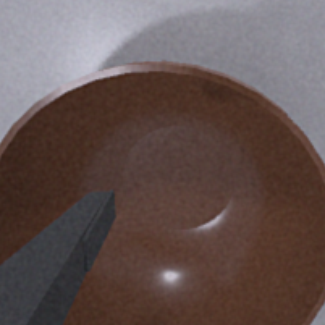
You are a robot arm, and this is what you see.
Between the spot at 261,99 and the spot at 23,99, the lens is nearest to the spot at 261,99.
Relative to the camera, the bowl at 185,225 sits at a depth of 289mm.
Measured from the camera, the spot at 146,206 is 288mm away.
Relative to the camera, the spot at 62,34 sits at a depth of 261mm.
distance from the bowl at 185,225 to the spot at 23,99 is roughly 111mm
